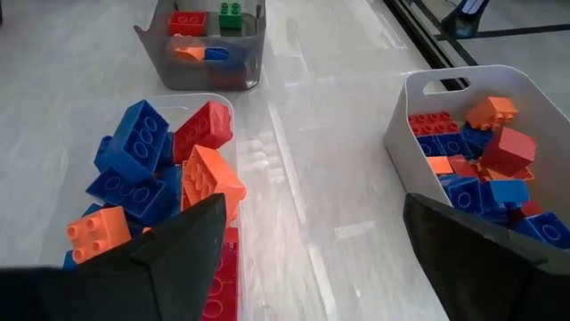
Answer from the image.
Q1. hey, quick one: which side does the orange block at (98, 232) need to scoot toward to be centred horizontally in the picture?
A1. right

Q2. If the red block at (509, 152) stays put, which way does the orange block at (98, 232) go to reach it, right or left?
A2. right

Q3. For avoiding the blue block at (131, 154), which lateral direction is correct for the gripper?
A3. right

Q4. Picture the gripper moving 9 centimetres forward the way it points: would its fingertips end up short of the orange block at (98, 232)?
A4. no

